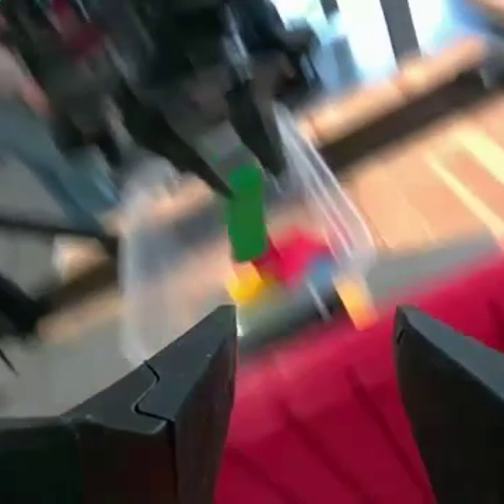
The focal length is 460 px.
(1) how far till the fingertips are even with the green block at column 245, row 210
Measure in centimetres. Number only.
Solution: 21.6
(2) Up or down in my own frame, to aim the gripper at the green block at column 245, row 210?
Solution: down
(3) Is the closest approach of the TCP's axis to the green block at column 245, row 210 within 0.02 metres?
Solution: no
